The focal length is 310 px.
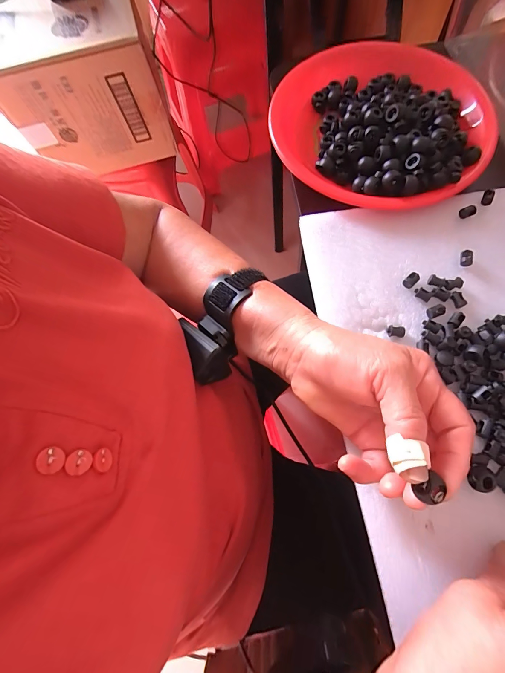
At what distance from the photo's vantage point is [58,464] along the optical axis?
0.520 feet

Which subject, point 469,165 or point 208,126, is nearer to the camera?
point 469,165

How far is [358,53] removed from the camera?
1.186ft

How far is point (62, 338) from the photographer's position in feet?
0.590

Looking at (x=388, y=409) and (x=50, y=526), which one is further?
(x=388, y=409)

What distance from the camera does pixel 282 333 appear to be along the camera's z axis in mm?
233

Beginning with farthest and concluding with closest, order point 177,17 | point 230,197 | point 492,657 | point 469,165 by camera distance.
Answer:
point 230,197, point 177,17, point 469,165, point 492,657

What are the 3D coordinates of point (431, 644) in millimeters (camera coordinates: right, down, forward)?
(92, 157, 149)

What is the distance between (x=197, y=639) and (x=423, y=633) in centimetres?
27.8

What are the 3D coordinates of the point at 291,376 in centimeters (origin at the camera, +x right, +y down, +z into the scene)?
(3.0, 3.1, 23.0)

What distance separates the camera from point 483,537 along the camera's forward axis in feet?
0.671

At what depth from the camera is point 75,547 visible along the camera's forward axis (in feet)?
0.500

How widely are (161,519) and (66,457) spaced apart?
0.064m

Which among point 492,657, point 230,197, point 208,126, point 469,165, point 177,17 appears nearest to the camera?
point 492,657

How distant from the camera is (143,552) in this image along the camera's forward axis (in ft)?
0.561

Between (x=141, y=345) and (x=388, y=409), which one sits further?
(x=141, y=345)

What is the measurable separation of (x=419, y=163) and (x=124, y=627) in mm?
396

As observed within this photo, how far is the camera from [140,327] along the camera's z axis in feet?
0.708

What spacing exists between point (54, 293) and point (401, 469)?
0.710 ft

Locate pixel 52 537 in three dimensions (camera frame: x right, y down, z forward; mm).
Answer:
(-92, 93, 149)

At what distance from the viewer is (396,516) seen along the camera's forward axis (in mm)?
218

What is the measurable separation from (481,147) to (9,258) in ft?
1.316

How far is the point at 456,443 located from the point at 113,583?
0.659 feet
